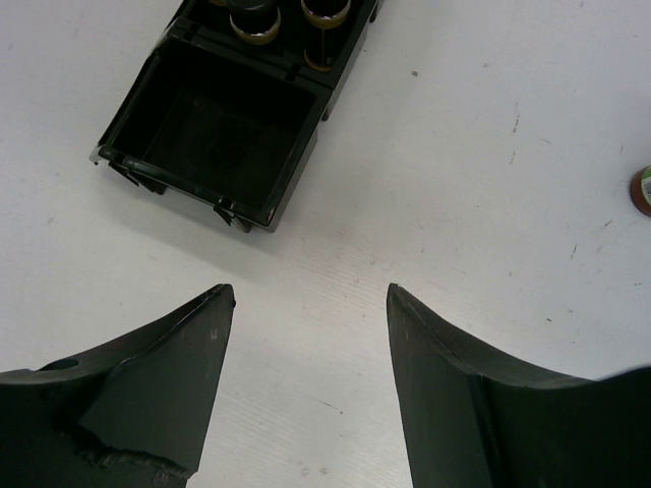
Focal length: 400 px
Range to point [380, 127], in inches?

It's 15.2 in away.

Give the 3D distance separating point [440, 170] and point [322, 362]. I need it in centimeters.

Estimated: 20.9 cm.

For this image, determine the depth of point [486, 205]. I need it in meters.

Depth: 0.373 m.

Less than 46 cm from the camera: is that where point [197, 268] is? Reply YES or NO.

YES.

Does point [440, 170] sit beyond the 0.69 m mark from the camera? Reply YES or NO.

NO.

